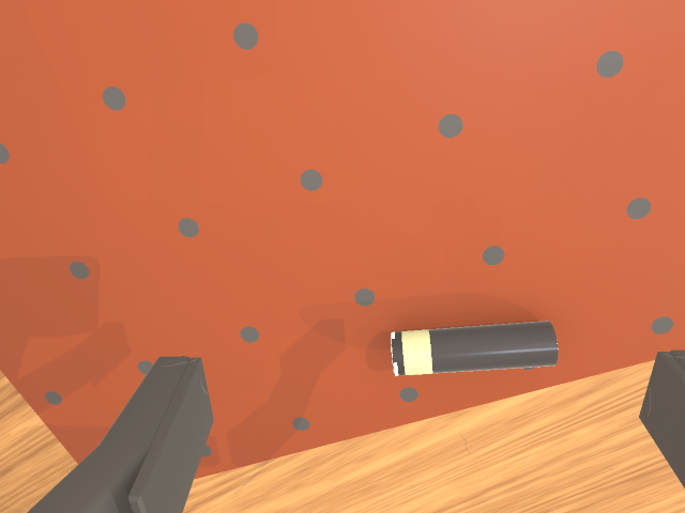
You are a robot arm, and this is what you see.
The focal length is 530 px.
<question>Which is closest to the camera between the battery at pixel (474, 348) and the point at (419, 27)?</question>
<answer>The point at (419, 27).</answer>
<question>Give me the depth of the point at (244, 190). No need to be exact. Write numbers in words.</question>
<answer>Twenty-one centimetres.</answer>
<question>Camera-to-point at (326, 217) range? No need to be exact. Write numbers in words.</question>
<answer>Twenty-one centimetres.</answer>
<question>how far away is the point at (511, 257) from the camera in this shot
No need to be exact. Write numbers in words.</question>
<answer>Twenty-one centimetres.</answer>
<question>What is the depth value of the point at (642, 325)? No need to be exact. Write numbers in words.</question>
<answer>Twenty-two centimetres.</answer>
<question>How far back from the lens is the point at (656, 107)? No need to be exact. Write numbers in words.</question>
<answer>Eighteen centimetres.</answer>
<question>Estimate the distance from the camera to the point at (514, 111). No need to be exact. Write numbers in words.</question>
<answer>Nineteen centimetres.</answer>
